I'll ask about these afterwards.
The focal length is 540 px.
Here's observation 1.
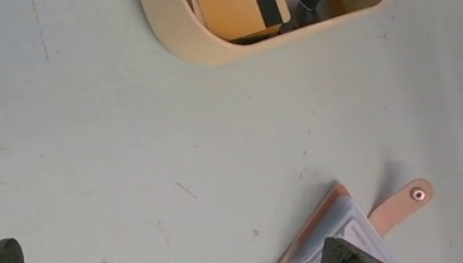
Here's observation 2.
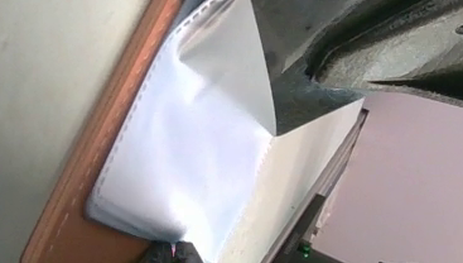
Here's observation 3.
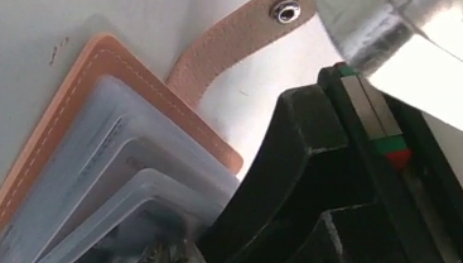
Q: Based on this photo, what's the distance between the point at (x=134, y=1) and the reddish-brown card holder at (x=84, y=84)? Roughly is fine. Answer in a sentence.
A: Between the point at (x=134, y=1) and the reddish-brown card holder at (x=84, y=84), the distance is 3cm.
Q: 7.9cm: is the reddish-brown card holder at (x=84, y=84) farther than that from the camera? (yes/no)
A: Yes.
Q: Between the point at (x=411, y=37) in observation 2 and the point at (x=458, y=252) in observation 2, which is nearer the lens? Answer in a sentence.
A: Between the point at (x=458, y=252) in observation 2 and the point at (x=411, y=37) in observation 2, the lens is nearest to the point at (x=411, y=37) in observation 2.
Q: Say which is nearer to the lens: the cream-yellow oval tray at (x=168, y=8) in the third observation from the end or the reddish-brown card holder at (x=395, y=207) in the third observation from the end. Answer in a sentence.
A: Of the cream-yellow oval tray at (x=168, y=8) in the third observation from the end and the reddish-brown card holder at (x=395, y=207) in the third observation from the end, the lower depth value goes to the cream-yellow oval tray.
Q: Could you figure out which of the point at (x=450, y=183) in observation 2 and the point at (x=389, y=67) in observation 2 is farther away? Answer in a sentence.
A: When the point at (x=450, y=183) in observation 2 and the point at (x=389, y=67) in observation 2 are compared by camera distance, the farther is the point at (x=450, y=183) in observation 2.
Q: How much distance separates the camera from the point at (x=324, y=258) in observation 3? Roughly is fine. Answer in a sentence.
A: By my estimate, the point at (x=324, y=258) in observation 3 is 11cm from the camera.
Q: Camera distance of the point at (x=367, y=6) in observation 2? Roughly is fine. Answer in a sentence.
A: The range from the camera to the point at (x=367, y=6) in observation 2 is 14cm.
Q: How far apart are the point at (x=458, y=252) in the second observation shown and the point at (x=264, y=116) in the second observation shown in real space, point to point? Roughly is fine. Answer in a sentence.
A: The direct distance between the point at (x=458, y=252) in the second observation shown and the point at (x=264, y=116) in the second observation shown works out to 65cm.
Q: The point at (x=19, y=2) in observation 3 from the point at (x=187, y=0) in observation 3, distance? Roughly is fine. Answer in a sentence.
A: Taking depth into account, the point at (x=19, y=2) in observation 3 and the point at (x=187, y=0) in observation 3 are 6cm apart.
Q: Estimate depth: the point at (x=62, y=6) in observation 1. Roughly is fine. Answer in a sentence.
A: The point at (x=62, y=6) in observation 1 lies at roughly 29cm from the camera.
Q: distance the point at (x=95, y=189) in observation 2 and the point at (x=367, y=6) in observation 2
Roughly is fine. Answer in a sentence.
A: The segment joining the point at (x=95, y=189) in observation 2 and the point at (x=367, y=6) in observation 2 has a length of 9cm.
